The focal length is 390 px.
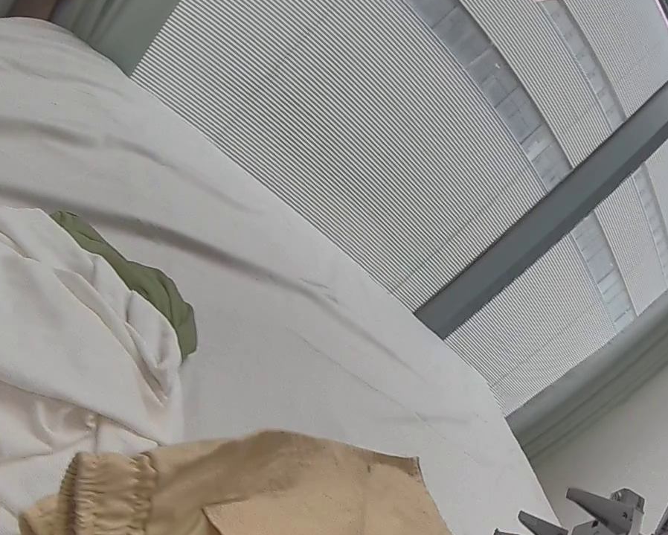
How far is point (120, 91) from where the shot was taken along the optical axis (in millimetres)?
738

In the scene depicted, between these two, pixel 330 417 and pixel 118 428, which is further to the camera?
pixel 330 417

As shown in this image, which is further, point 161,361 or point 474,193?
point 474,193

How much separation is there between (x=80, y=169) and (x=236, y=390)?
32.0 cm

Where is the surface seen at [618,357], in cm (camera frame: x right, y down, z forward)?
(129.8, 34.6, 150.2)

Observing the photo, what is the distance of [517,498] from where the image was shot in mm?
746

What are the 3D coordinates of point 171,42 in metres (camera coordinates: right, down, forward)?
(-0.431, -0.643, 0.974)

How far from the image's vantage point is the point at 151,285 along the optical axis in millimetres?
295

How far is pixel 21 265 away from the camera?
0.192m

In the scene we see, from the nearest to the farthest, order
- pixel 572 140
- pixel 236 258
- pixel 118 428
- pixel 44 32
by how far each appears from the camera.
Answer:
1. pixel 118 428
2. pixel 236 258
3. pixel 44 32
4. pixel 572 140

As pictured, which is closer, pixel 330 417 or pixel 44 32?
pixel 330 417

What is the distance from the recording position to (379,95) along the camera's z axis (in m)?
1.159

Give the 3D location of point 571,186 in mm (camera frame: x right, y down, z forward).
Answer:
(892, -335, 1360)

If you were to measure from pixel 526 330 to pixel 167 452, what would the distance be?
170.2 centimetres

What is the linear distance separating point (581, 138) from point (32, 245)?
166.8 centimetres

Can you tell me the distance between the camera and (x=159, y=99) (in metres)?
1.002

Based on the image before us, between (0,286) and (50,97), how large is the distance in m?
0.468

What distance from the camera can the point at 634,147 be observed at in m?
1.246

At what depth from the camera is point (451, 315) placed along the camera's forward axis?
1.427m

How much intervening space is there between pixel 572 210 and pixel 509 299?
1.358 feet

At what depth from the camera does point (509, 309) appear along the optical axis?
149.7cm

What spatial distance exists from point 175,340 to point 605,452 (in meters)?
2.145

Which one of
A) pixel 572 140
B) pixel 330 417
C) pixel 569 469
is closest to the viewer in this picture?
pixel 330 417
